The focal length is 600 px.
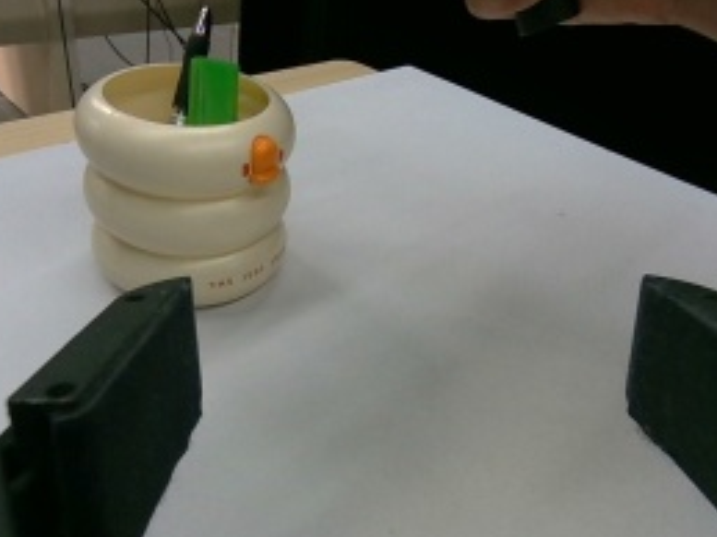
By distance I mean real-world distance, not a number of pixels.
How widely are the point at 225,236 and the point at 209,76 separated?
8.1 cm

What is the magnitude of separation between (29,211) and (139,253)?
120mm

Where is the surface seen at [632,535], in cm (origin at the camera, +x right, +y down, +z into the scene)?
(11.1, 10.8, 24.0)

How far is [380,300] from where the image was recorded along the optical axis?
0.341 metres

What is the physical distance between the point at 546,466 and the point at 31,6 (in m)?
1.713

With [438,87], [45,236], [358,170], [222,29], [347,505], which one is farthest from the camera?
[222,29]

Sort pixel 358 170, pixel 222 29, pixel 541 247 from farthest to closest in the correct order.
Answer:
pixel 222 29 > pixel 358 170 > pixel 541 247

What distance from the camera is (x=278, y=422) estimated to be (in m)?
0.262

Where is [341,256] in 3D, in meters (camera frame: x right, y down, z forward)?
(-0.010, -0.008, 0.371)

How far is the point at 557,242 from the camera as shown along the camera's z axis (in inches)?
16.50

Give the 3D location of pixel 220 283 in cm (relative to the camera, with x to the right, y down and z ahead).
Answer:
(-6.8, 0.7, 29.8)

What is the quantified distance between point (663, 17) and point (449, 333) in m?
0.178

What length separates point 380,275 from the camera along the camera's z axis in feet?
1.183

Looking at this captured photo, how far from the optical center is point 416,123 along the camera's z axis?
560mm

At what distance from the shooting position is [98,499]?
0.067 m

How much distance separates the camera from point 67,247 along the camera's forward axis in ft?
1.117

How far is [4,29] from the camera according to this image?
1.494m

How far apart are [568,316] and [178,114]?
0.246 meters

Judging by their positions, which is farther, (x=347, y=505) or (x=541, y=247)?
(x=541, y=247)

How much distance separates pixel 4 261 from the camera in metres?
0.323

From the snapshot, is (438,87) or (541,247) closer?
(541,247)

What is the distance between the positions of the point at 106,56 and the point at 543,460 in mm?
2277

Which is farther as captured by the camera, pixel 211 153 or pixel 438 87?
pixel 438 87
